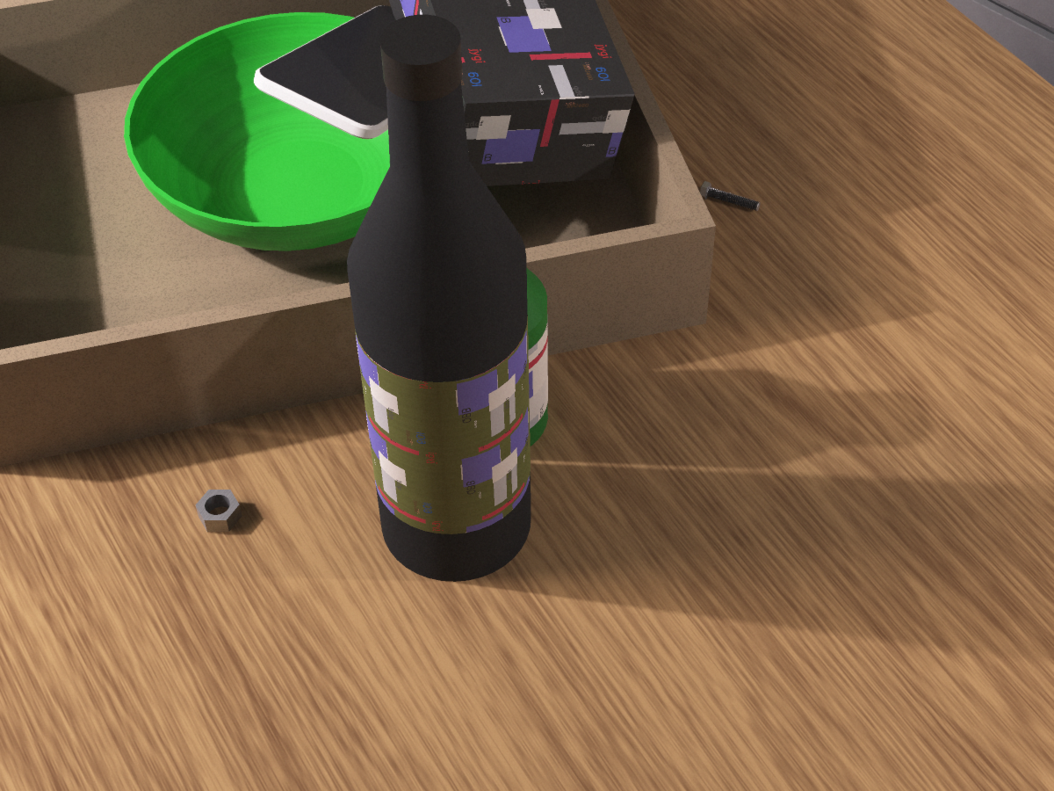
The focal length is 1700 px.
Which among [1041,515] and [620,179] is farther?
[620,179]

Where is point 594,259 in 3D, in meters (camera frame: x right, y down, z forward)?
(0.035, -0.071, 0.884)

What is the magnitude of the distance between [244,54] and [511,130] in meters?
0.219

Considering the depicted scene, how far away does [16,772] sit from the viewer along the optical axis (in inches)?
30.36

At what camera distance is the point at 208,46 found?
1.023 metres

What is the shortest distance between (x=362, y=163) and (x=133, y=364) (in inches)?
9.11

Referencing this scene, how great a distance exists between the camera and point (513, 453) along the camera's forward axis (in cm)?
78.3

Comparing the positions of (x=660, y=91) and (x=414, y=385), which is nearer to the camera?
(x=414, y=385)

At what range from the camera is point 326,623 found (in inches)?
32.31

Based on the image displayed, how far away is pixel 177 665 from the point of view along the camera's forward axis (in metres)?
0.807

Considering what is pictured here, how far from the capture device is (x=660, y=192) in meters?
0.944

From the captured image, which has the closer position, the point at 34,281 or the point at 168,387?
the point at 168,387

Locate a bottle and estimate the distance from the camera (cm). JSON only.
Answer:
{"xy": [441, 328], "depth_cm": 69.6}

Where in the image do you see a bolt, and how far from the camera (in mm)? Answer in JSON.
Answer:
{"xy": [727, 197], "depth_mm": 1002}

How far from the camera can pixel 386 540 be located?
0.848m

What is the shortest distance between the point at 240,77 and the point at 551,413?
30.9 cm

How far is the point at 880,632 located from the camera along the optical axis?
81.4 cm

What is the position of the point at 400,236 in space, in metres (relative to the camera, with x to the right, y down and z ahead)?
(-0.051, -0.064, 0.680)

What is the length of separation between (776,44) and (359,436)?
1.347ft
